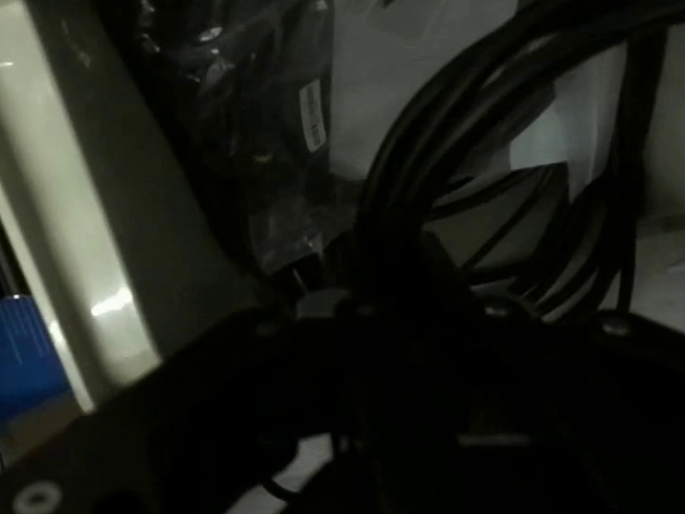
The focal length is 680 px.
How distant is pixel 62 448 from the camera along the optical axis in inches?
3.40

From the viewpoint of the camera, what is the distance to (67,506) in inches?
3.05

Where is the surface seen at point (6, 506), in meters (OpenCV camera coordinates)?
(-0.040, 0.029, 0.076)

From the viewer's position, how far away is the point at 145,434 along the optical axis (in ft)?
0.298

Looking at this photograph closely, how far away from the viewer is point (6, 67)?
0.426 ft

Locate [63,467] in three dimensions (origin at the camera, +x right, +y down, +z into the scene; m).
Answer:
(-0.036, 0.027, 0.084)

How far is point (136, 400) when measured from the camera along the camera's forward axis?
3.85 inches

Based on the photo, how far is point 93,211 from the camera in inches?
5.37

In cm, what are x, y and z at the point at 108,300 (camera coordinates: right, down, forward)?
(-5.0, 0.9, 14.0)

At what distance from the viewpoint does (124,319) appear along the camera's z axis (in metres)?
0.141

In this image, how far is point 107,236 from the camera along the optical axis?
137 millimetres

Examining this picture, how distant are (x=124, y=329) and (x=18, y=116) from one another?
0.162ft

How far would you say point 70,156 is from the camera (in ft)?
0.439
